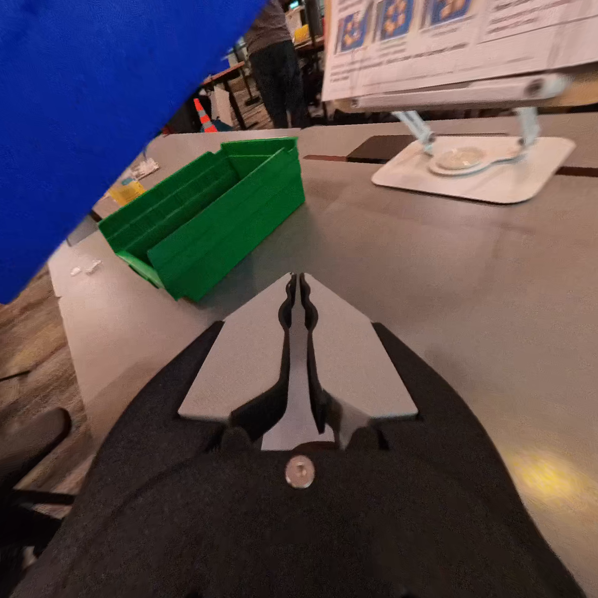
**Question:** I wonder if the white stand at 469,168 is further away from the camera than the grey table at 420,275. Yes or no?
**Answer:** Yes.

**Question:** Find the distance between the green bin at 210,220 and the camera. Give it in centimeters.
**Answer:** 32.8 centimeters.

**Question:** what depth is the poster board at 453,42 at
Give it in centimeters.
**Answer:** 23.9 centimeters.

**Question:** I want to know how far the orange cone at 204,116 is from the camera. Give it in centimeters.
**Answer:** 299.3 centimeters.

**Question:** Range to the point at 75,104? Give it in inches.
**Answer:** 4.6 inches.

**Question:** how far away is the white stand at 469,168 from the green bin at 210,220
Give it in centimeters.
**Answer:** 37.2 centimeters.

